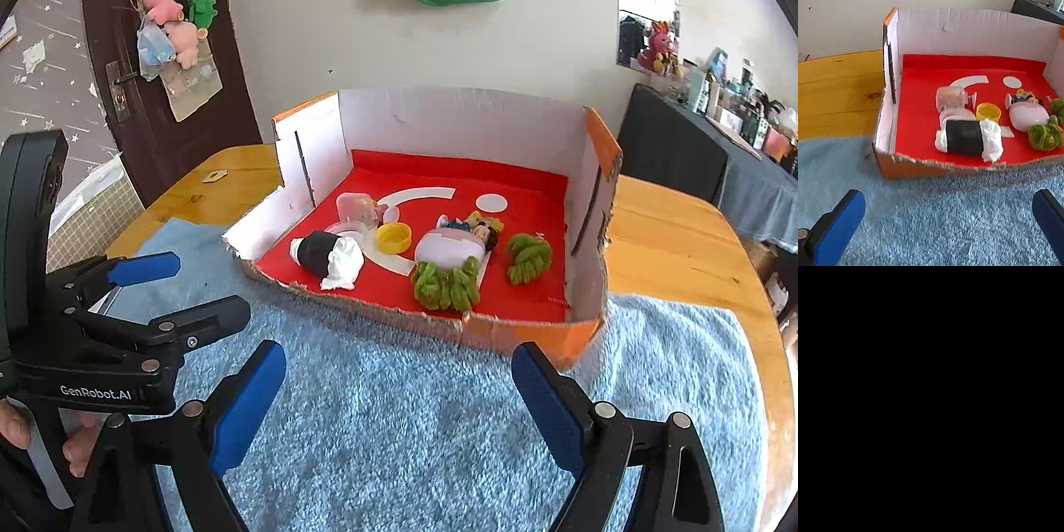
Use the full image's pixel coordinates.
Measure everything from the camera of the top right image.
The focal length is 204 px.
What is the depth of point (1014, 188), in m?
0.185
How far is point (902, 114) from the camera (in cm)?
24.8
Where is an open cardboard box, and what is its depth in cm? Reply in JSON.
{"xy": [981, 30], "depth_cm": 28.9}
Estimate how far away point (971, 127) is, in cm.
19.6
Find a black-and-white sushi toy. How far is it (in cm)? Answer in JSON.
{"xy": [967, 139], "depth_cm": 19.2}
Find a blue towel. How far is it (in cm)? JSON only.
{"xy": [947, 234], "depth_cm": 15.3}
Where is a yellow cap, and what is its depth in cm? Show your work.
Position in the image: (988, 111)
Endpoints: (976, 110), (1001, 114)
Apparent span = √((1001 - 976)² + (114 - 110)²) = 25 px
Real span ≈ 3.1 cm
Distance = focal length · real span / apparent span = 204 · 3.1 / 25 = 25.3 cm
